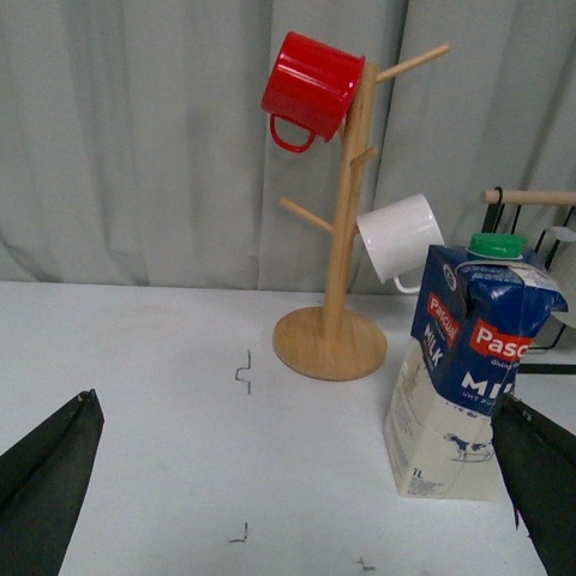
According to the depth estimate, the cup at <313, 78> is 0.37 m from the camera.
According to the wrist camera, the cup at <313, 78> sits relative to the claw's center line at 0.03 m up.
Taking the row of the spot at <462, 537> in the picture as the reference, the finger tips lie above it.
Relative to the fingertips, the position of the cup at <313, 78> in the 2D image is higher.
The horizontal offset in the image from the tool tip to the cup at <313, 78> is 0.05 m to the right.
